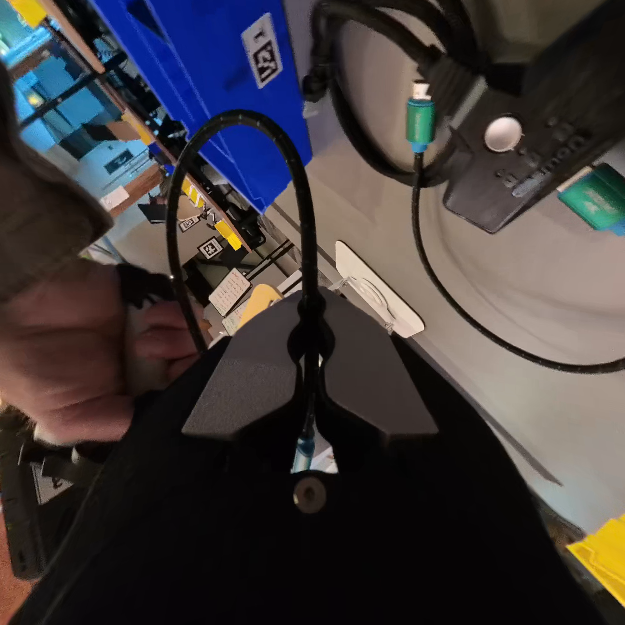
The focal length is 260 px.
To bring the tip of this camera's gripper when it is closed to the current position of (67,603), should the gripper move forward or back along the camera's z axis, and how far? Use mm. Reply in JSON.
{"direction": "back", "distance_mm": 105}

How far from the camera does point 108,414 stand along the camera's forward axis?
14.1 cm

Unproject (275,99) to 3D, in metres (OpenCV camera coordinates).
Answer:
(-0.037, -0.211, 0.259)

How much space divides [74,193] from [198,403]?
0.433ft

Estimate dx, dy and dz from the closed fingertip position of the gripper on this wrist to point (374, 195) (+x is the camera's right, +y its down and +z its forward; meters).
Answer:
(0.071, -0.124, 0.159)

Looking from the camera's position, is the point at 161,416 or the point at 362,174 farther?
the point at 362,174

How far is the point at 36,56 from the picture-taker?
457.4 cm

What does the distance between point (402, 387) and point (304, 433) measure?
61 millimetres

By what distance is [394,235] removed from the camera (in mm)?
326

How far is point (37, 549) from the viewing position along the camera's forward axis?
0.16 metres

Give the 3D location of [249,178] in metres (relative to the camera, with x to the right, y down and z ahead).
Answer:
(-0.071, -0.151, 0.294)

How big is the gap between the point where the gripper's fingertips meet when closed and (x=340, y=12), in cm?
16.2

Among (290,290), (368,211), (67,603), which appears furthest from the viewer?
(290,290)

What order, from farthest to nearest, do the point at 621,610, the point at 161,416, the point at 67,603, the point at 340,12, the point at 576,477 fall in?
the point at 621,610 > the point at 576,477 > the point at 340,12 > the point at 161,416 > the point at 67,603

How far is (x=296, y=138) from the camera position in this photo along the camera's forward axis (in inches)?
12.22

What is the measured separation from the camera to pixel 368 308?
0.66 m

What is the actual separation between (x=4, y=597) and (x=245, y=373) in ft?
9.56

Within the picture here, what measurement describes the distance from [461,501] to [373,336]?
0.170ft

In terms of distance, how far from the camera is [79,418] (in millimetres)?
136

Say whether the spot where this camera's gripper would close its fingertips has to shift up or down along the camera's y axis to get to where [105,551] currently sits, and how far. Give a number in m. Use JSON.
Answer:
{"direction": "down", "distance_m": 0.049}

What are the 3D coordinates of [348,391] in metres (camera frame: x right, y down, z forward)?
(0.010, 0.022, 0.073)

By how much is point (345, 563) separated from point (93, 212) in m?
0.18

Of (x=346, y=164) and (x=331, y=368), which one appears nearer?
(x=331, y=368)

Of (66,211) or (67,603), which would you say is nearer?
(67,603)

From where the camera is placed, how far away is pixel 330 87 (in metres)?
0.22

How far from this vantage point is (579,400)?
0.26 metres

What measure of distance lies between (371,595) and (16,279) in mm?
177
